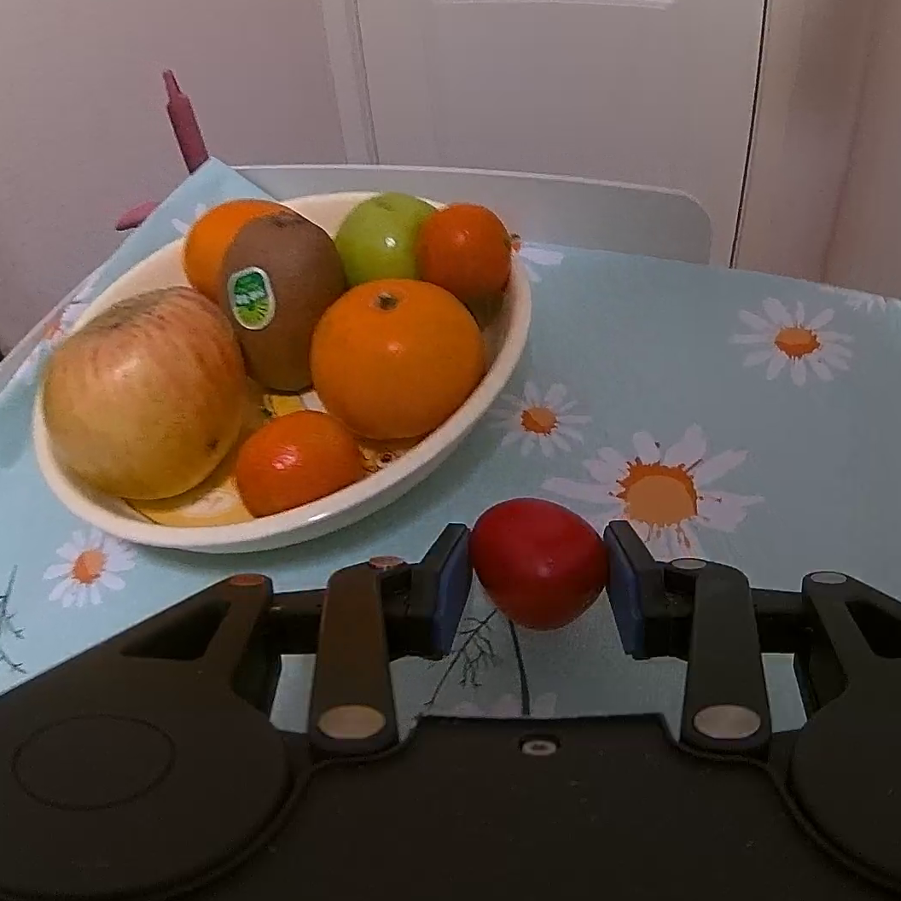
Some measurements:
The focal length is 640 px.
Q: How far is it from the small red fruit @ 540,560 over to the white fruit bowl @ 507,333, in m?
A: 0.097 m
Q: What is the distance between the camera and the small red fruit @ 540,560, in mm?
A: 131 mm
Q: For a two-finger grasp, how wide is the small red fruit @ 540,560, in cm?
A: 2.7 cm
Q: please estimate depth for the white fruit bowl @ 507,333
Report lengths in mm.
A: 210 mm
